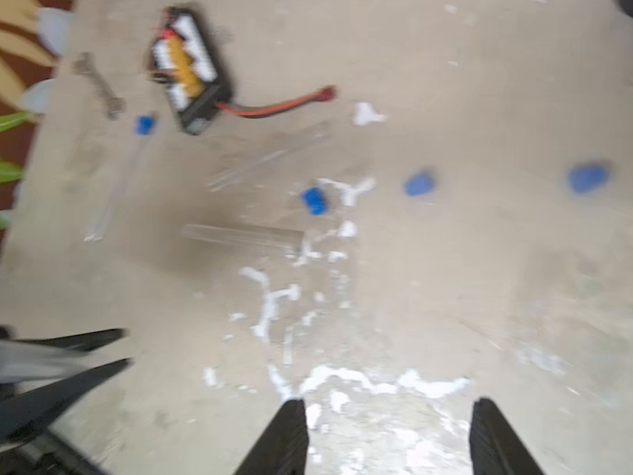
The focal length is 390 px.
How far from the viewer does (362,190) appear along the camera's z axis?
0.335 metres

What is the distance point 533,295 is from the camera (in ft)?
0.823

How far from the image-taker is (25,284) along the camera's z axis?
2.025 ft

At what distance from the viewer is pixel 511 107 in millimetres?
269

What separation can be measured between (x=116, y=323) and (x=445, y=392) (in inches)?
14.97

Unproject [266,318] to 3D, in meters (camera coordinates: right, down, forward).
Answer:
(-0.042, 0.067, 0.378)

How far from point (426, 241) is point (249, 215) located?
0.186m

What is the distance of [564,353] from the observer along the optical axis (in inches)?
9.38

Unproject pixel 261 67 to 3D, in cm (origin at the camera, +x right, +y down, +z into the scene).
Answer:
(-5.6, -16.9, 41.9)

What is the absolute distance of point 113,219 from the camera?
0.526 m

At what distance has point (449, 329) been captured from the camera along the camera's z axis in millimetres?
282

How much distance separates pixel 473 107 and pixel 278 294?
228mm

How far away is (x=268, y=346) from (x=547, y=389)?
0.231 meters

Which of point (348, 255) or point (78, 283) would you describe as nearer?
point (348, 255)

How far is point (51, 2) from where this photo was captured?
686 millimetres

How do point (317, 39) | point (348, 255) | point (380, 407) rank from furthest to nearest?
point (317, 39), point (348, 255), point (380, 407)

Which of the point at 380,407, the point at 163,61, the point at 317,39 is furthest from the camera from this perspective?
the point at 163,61

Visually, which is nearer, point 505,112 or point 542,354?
point 542,354

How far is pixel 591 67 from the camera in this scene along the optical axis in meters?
0.239

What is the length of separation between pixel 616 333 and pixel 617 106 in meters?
0.141

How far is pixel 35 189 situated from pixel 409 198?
1.900ft

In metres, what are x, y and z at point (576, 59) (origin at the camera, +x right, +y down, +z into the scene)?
(0.187, -0.120, 0.246)

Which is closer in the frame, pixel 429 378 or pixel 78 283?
pixel 429 378
